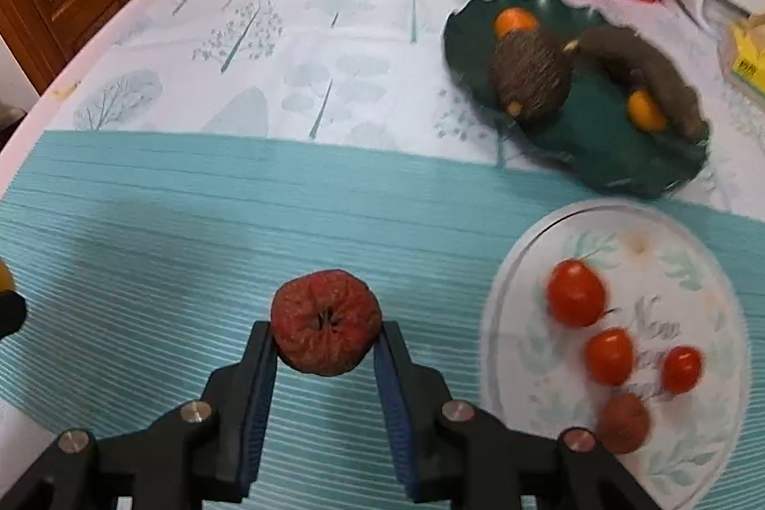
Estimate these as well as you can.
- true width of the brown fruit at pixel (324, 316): 1in
